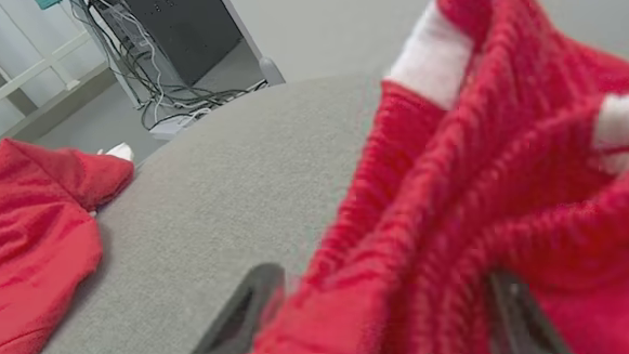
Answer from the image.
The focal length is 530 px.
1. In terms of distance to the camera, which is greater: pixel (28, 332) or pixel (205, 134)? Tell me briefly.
The farther one is pixel (205, 134).
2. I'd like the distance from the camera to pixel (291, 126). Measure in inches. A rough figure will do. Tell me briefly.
Around 16 in.
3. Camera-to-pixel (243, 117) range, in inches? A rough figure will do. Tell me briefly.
Pixel (243, 117) sits about 19 in away.
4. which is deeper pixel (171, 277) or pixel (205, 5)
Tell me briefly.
Pixel (205, 5) is further.
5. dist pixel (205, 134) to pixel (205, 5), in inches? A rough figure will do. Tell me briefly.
Close to 68 in.
